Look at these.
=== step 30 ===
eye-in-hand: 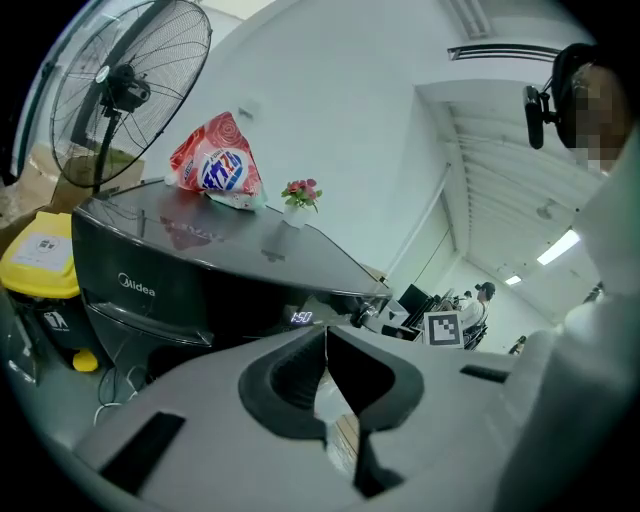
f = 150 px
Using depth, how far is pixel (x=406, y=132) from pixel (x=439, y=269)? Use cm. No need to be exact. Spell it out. Four hundred thirteen centimetres.
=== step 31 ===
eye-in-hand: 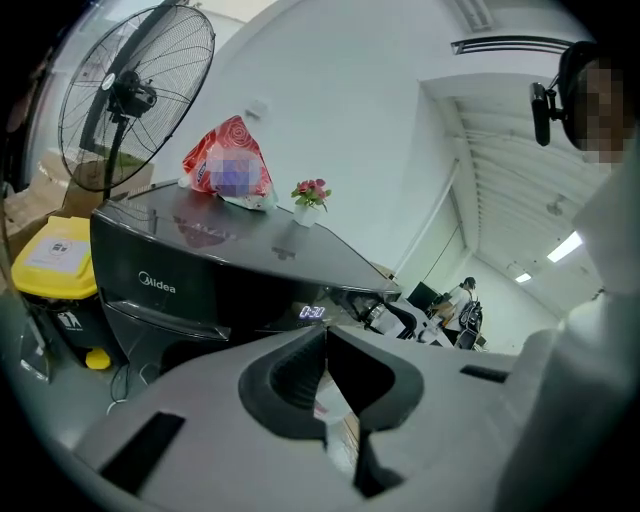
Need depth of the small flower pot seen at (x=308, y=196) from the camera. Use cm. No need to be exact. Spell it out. Forty-four centimetres.
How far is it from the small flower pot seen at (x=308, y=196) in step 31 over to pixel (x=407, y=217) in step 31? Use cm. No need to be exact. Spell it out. One hundred forty-five centimetres.
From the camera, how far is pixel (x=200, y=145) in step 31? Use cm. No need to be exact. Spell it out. Twenty-three centimetres.
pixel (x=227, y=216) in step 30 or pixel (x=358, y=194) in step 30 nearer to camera Pixel (x=227, y=216) in step 30.
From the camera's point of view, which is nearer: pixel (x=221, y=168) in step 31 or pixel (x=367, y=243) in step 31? Pixel (x=221, y=168) in step 31.
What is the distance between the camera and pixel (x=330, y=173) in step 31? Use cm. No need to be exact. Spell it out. Ninety-two centimetres.
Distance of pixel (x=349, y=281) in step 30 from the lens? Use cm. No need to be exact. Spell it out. Thirty centimetres.
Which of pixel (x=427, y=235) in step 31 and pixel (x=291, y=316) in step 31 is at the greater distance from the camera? Pixel (x=427, y=235) in step 31.
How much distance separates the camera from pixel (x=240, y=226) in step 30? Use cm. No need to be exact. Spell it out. Twenty-five centimetres.
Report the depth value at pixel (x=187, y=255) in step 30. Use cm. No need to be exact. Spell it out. Eleven centimetres.
